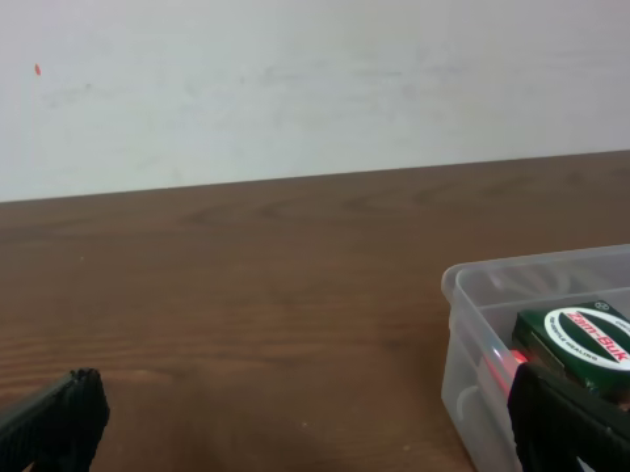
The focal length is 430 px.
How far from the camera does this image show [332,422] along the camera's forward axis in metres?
0.28

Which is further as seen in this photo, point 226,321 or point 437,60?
point 437,60

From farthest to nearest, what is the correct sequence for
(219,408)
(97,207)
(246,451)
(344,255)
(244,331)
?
(97,207)
(344,255)
(244,331)
(219,408)
(246,451)

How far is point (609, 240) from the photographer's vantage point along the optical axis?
0.47 meters

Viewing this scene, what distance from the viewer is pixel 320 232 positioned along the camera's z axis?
48.5cm

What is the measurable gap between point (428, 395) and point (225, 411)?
0.14 metres

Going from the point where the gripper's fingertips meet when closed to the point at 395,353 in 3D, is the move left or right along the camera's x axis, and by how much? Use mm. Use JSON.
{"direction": "right", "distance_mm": 67}

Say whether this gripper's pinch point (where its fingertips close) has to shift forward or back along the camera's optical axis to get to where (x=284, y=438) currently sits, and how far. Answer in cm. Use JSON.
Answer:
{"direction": "forward", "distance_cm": 17.1}

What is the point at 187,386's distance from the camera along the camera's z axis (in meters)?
0.30

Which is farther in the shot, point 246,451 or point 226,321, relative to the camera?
point 226,321

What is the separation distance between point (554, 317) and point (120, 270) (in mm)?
378

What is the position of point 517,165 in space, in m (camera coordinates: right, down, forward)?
(0.307, -0.107, 0.658)

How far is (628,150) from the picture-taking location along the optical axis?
0.70m

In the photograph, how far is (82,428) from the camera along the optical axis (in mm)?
84

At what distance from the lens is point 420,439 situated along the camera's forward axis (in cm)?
26.7

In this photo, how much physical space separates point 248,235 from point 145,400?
0.749ft

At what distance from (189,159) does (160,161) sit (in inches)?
1.52

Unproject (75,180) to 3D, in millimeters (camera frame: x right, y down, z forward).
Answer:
(-322, -75, 557)

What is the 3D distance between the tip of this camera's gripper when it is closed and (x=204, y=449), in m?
0.20

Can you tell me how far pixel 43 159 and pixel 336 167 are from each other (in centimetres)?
39.2

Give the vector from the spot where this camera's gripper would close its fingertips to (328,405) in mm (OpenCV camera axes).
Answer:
(14, 81, 193)

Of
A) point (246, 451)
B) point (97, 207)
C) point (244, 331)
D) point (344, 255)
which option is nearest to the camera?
point (246, 451)

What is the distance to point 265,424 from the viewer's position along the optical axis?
0.28m

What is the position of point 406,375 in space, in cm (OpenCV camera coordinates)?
(6.6, 10.1, 31.1)

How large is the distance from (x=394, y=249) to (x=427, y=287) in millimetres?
68

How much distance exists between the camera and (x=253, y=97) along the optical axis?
0.55m

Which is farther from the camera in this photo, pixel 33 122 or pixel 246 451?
pixel 33 122
